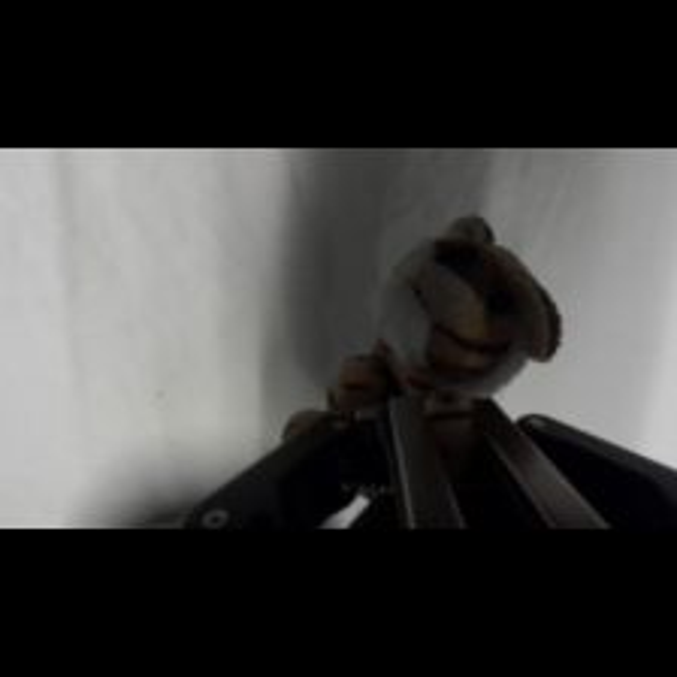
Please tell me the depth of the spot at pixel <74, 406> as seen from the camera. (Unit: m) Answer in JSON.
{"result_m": 0.204}
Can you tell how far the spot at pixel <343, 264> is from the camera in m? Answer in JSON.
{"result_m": 0.196}
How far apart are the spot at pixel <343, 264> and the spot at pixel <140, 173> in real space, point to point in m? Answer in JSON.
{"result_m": 0.110}
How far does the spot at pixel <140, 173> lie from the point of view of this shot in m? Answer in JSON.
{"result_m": 0.182}
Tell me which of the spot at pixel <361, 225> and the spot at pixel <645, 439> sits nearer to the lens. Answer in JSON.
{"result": "spot at pixel <361, 225>"}
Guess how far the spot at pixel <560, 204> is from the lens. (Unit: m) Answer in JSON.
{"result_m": 0.196}
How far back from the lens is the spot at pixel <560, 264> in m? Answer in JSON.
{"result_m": 0.202}
